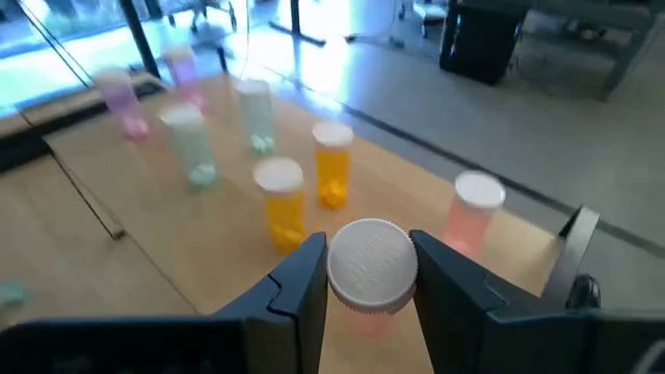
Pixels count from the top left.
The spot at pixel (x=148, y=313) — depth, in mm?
Approximately 337 millimetres
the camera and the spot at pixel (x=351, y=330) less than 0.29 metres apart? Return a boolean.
True
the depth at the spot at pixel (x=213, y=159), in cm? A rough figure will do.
Approximately 26 centimetres
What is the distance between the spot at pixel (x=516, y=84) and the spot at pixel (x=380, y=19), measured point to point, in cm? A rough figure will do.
Approximately 156 centimetres
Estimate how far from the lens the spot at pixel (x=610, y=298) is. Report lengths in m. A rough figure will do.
Approximately 1.28 metres
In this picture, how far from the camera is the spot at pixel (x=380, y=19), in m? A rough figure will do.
Approximately 3.37 metres
